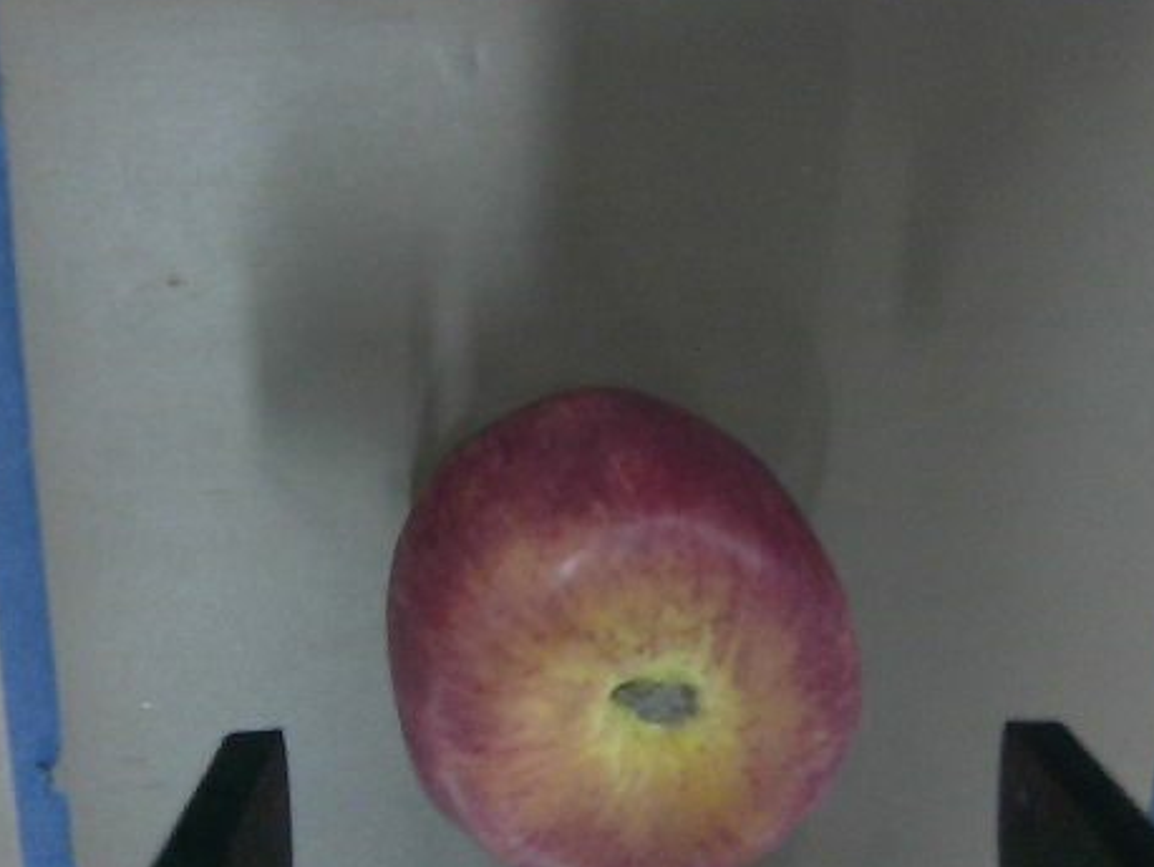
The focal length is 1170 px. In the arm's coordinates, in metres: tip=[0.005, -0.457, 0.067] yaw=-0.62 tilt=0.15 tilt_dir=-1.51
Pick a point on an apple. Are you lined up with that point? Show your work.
Apple: pixel (621, 643)
Where the gripper would land: (629, 724)
Offset right in the image ≈ -0.002 m
Offset up in the image ≈ 0.012 m
Image right, in the arm's axes = (cos(yaw), sin(yaw)) = (cos(-0.62), sin(-0.62)) = (0.814, -0.581)
Image up, in the arm's axes = (-sin(yaw), cos(yaw)) = (0.581, 0.814)
Move = offset right × image right + offset up × image up = -0.002 × (0.814, -0.581) + 0.012 × (0.581, 0.814) = (0.005, 0.011) m
Target = tip + move = (0.005, -0.457) + (0.005, 0.011) = (0.010, -0.446) m
Length of the move = √(0.005² + 0.011²) = 0.012 m
Lined up (within 0.02 m)? 0.012 < 0.02, so yes
